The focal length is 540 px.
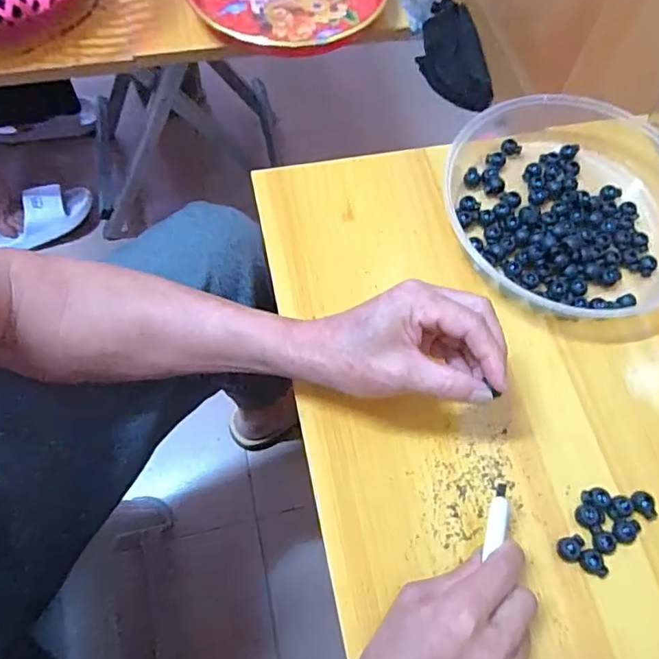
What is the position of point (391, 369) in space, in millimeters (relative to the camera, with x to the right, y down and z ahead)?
(39, 25, 334)

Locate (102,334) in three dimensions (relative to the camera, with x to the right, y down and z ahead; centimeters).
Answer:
(-15.5, 0.4, 38.2)

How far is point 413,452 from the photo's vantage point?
1.289 feet

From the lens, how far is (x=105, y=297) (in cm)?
38.0

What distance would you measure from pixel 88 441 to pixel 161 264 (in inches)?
6.20

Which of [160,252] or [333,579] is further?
[160,252]

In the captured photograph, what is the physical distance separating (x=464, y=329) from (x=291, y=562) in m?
0.631

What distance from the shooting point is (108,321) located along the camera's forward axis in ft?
1.248

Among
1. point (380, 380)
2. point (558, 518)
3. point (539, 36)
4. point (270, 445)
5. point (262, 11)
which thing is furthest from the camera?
point (539, 36)

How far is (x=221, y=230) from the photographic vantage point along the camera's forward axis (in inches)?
18.01

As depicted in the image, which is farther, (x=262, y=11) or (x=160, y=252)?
(x=262, y=11)

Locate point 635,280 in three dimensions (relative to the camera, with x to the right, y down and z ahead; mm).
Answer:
(268, -42, 457)

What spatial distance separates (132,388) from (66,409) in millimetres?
52

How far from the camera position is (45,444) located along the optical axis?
447 mm

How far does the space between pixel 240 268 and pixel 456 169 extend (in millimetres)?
217

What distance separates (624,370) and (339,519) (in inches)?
10.12

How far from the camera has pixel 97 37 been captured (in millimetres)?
590

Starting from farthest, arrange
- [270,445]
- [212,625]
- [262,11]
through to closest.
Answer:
1. [270,445]
2. [212,625]
3. [262,11]

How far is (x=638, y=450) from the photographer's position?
0.393 m

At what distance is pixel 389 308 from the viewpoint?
33.3 cm

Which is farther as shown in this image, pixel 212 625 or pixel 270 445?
pixel 270 445

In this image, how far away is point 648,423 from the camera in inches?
15.87

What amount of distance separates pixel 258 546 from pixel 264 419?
19.7cm
